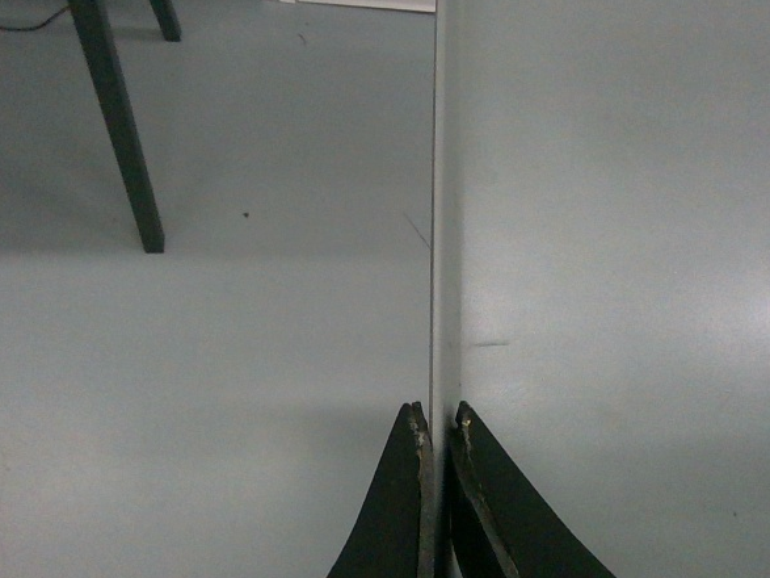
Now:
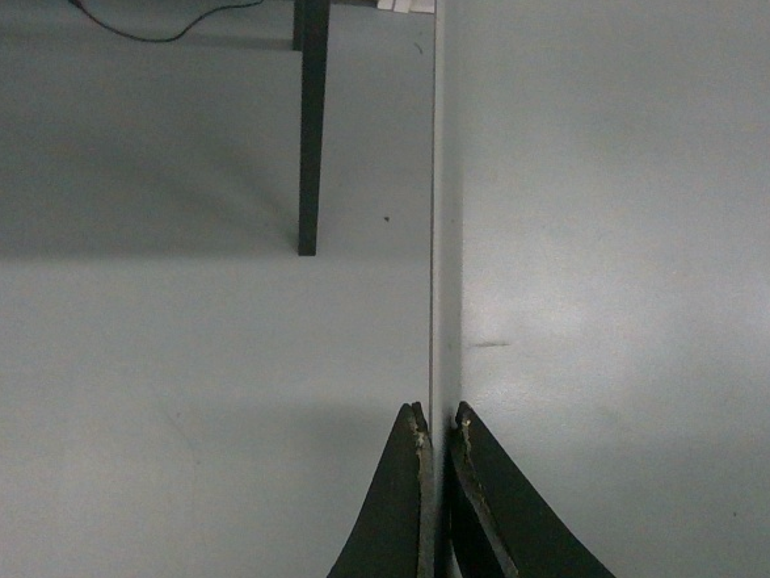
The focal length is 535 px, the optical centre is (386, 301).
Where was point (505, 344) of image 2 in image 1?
moved
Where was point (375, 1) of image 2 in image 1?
out of view
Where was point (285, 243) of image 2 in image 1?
[131, 240]
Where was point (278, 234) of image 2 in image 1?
[124, 230]
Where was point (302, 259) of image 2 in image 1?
[149, 257]
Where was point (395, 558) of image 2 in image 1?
on the gripper
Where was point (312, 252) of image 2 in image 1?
[160, 250]
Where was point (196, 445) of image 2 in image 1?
[8, 453]
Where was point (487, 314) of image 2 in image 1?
moved
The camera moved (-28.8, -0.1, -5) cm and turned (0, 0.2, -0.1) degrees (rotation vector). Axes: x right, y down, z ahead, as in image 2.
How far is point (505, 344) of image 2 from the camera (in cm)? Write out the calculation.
Match in image 1: it moved, so can't triangulate
Estimated depth ≈ 11.4 cm
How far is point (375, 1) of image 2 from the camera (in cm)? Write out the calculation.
Match in image 1: out of view, so can't triangulate
Estimated depth ≈ 134.8 cm
